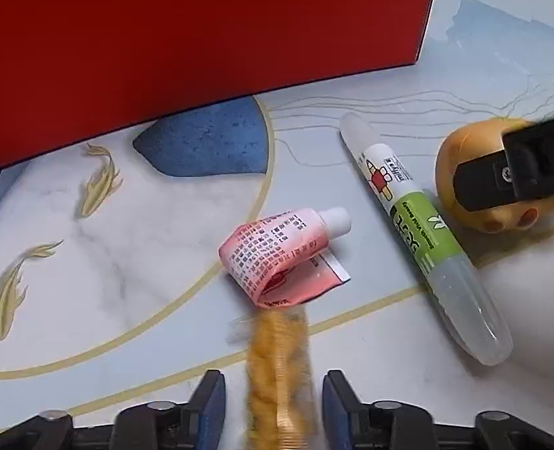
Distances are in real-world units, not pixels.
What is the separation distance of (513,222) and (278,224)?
0.096 meters

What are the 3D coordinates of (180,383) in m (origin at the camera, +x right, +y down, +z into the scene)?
(-0.035, 0.056, 0.168)

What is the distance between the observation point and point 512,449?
0.248 feet

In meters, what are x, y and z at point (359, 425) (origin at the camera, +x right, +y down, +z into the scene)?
(0.018, 0.043, 0.100)

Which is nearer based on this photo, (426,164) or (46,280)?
(46,280)

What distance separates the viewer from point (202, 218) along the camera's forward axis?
21.6 cm

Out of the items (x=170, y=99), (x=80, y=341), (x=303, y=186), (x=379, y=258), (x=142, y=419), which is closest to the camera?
(x=142, y=419)

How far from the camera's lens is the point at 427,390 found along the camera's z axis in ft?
0.553

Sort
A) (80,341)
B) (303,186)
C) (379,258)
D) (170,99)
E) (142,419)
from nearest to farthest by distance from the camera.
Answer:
(142,419), (80,341), (379,258), (303,186), (170,99)

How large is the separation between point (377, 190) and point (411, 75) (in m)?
0.120

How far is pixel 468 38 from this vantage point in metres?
0.336

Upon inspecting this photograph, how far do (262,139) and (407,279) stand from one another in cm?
10.3

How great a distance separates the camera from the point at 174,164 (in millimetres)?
237

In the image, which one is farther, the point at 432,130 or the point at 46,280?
the point at 432,130

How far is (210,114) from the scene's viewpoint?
0.261 meters

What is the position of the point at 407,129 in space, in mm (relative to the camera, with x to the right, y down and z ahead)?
(71, -53, 261)

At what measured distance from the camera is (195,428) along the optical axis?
101 millimetres

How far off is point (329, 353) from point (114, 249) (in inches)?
3.98

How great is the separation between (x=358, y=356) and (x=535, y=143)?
103 millimetres

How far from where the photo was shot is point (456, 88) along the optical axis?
0.291 meters

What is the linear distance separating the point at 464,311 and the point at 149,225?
0.136 m

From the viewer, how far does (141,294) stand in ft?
0.626

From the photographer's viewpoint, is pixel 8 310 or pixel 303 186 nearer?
pixel 8 310
